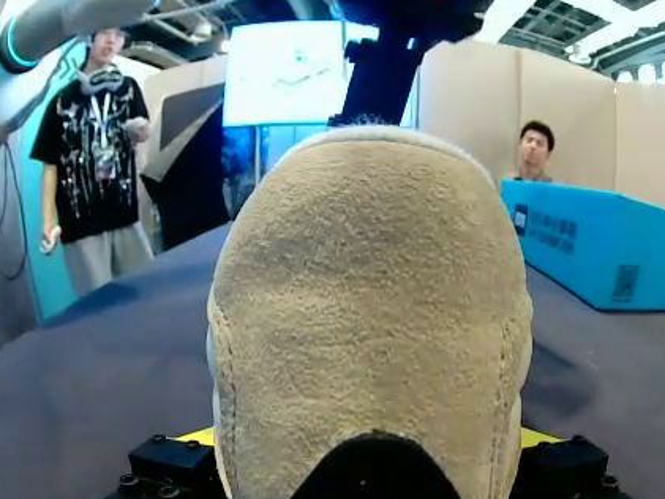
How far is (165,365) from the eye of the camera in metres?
0.209

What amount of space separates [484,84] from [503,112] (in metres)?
0.213

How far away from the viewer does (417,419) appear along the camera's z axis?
5.5 centimetres

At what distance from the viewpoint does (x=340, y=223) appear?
0.064 meters

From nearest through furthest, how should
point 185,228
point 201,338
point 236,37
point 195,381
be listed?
1. point 195,381
2. point 201,338
3. point 236,37
4. point 185,228

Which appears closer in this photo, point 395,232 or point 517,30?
point 395,232

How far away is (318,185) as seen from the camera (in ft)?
0.218

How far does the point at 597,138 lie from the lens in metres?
1.641

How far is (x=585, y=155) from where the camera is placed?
5.524 feet

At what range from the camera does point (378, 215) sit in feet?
0.209

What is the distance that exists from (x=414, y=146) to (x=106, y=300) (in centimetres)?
40.2

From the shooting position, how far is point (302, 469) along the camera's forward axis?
5.4 cm

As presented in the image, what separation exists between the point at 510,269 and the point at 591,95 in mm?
2525

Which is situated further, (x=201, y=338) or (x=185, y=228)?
(x=185, y=228)

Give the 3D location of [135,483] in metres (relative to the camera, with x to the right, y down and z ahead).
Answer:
(-0.054, 0.057, 0.059)

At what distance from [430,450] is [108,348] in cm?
27.7

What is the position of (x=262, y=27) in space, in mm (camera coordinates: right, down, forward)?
(-436, -1307, 1602)

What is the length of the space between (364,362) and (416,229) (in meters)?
0.027

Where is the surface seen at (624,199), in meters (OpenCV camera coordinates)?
(0.319, -0.072, 0.262)

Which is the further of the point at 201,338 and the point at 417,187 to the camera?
the point at 201,338

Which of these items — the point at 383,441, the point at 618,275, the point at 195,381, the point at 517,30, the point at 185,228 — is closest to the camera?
the point at 383,441

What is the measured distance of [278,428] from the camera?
0.057 metres
